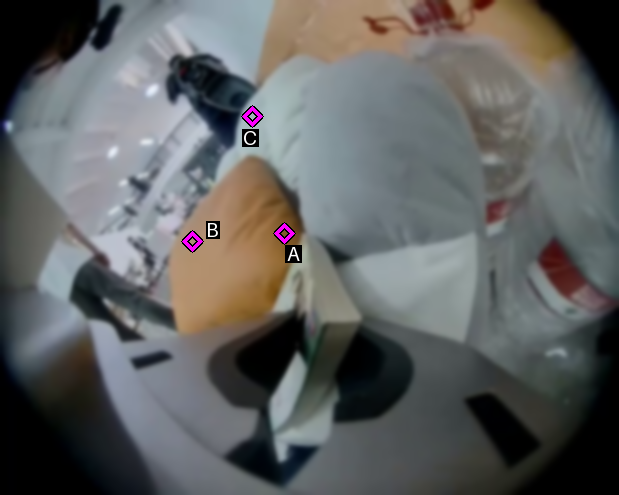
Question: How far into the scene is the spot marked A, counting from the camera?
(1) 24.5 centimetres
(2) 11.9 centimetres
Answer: 1

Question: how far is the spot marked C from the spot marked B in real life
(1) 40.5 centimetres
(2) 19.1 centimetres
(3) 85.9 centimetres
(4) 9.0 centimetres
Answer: 1

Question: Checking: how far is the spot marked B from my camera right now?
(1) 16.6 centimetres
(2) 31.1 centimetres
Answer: 2

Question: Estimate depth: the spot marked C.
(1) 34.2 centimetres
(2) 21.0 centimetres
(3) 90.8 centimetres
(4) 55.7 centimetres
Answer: 1

